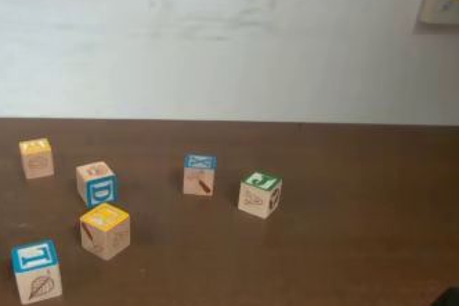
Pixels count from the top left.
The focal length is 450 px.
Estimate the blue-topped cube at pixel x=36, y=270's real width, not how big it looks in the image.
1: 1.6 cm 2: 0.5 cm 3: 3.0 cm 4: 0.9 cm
3
